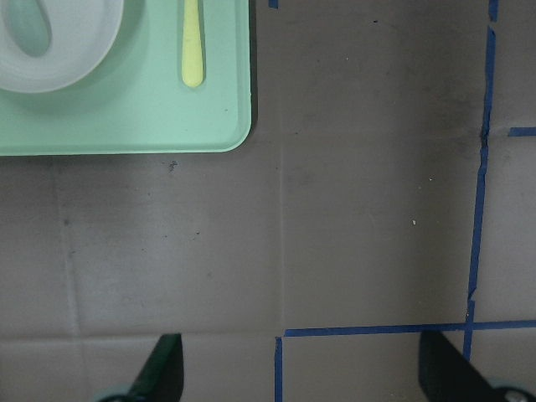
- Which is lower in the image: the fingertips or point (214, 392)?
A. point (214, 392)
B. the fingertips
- A. point (214, 392)
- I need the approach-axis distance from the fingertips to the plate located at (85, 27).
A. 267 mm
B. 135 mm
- A. 267 mm
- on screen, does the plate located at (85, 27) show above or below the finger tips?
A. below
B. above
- B. above
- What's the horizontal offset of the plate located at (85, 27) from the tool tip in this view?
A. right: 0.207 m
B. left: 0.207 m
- B. left: 0.207 m
